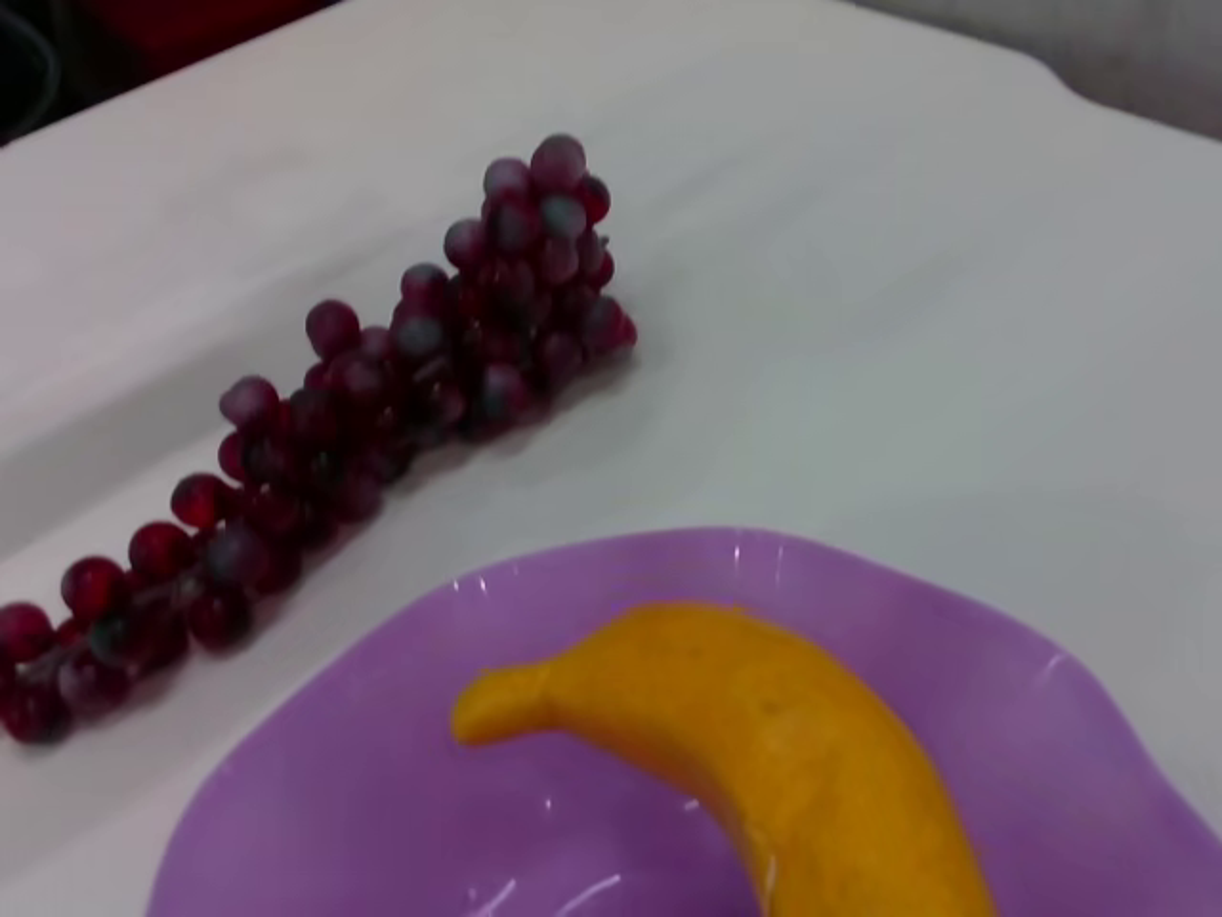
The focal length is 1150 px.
After a vertical flip of this frame, where would the plate at (346, 810) appear: left or right? Return JSON. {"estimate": "left"}
If you stood opposite the camera facing the lens, which side is the plate at (346, 810) on, left or right? Return JSON. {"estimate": "right"}
